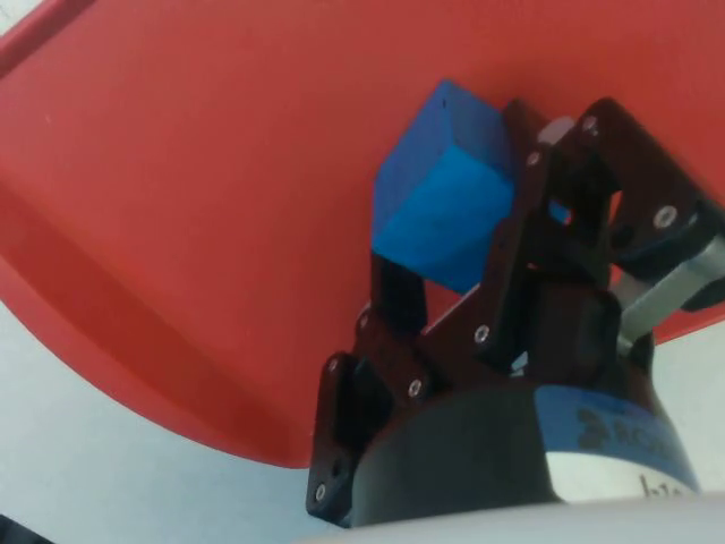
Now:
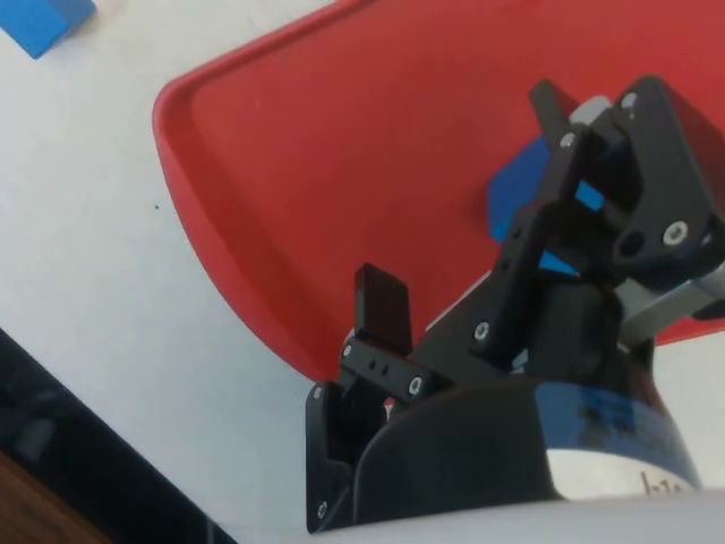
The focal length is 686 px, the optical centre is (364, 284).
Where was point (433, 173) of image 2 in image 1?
[303, 175]
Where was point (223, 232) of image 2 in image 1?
[49, 293]
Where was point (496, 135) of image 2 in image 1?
[370, 111]
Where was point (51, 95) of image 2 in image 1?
out of view
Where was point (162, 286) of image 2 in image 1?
[18, 363]
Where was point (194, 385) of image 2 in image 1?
[98, 470]
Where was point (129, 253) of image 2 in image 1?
out of view
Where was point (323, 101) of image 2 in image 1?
[130, 101]
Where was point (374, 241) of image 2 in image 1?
[255, 272]
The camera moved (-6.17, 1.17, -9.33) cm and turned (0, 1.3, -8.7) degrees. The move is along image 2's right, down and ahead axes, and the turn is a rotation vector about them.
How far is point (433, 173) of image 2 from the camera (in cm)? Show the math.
Same point in image 1: (303, 175)
Lens distortion: small
Without the rotation = (303, 175) rotated by (0, -1.3, 8.7) degrees = (305, 166)
Parallax in x = 305 − 433 = -128 px
Pixels from centre = 305 − 364 = -59 px
Depth = (focal length × move right − pixels from centre × move ahead) / parallax = (686 × (-6.17) − (-59) × (-9.33)) / (-128) = (-4232.62 − 550.47) / (-128) = -4783.09 / (-128) = 37.4 cm
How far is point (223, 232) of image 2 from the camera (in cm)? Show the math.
Same point in image 1: (49, 293)
Lens distortion: small
Without the rotation = (49, 293) rotated by (0, -1.3, 8.7) degrees = (32, 244)
Parallax in x = 32 − 223 = -191 px
Pixels from centre = 32 − 364 = -332 px
Depth = (focal length × move right − pixels from centre × move ahead) / parallax = (686 × (-6.17) − (-332) × (-9.33)) / (-191) = (-4232.62 − 3097.56) / (-191) = -7330.18 / (-191) = 38.4 cm
